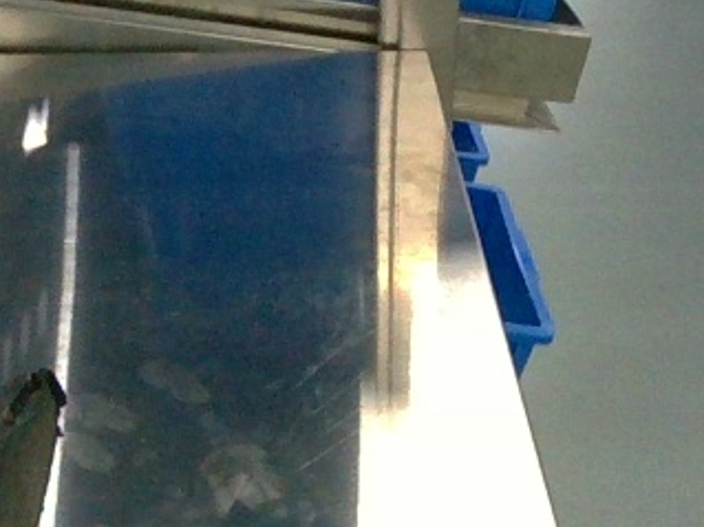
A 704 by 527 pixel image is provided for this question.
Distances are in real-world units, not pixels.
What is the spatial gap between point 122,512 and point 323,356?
120mm

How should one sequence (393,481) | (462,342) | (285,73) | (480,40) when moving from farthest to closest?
(480,40), (285,73), (462,342), (393,481)

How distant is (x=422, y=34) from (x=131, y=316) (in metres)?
0.403

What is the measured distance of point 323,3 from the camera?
0.764 metres

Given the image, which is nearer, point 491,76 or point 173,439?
point 173,439

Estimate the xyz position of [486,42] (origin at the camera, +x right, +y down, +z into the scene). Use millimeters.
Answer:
(123, -202, 801)

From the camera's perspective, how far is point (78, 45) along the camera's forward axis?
750 mm

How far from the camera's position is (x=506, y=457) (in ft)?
1.220

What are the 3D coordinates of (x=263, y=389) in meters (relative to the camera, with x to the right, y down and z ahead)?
(-0.040, 0.056, 0.403)

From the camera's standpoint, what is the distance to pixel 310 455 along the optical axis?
14.58 inches

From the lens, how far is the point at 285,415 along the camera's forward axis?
0.390 m

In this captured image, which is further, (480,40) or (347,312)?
(480,40)

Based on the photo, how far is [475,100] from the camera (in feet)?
2.786

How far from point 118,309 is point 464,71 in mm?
475

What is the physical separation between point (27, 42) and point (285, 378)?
0.485 metres

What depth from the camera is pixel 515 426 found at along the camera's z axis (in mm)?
387

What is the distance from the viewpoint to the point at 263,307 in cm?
45.2
